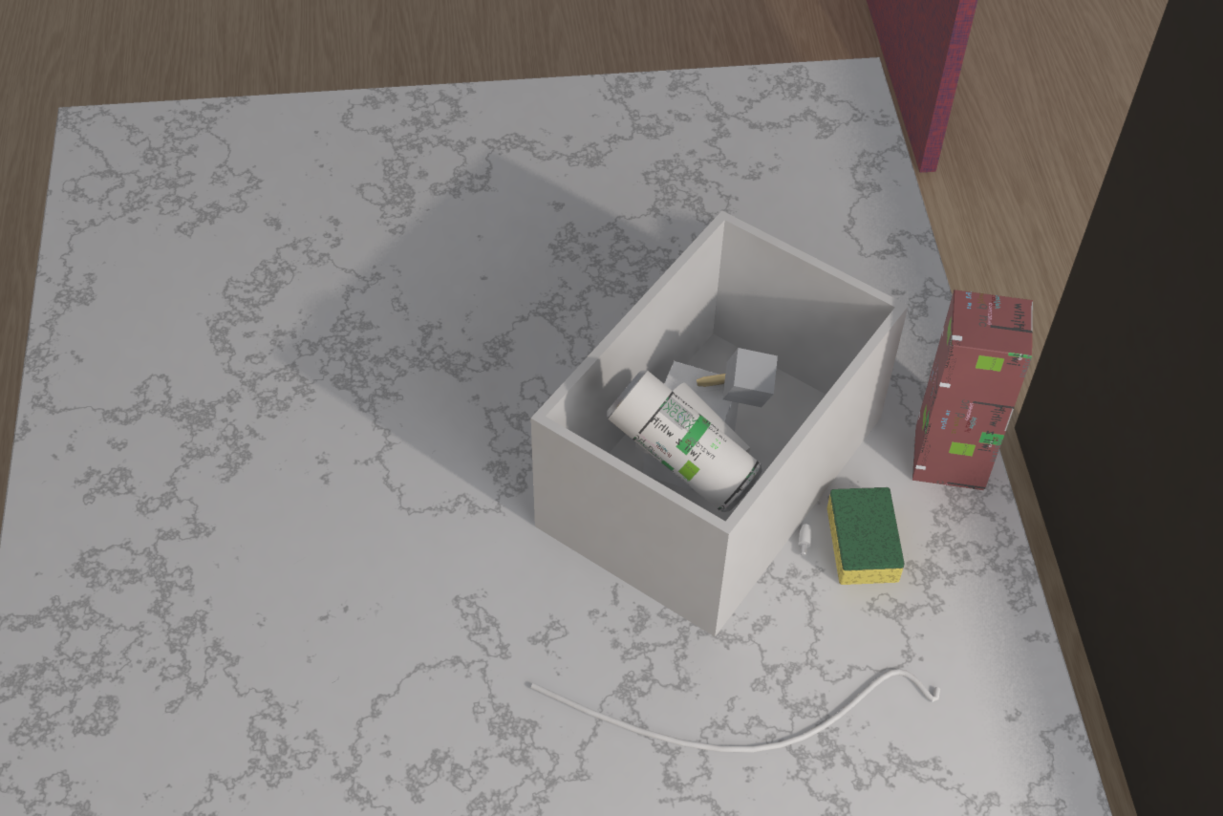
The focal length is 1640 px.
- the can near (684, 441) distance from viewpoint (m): 1.37
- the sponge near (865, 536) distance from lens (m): 1.49
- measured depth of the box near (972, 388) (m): 1.44
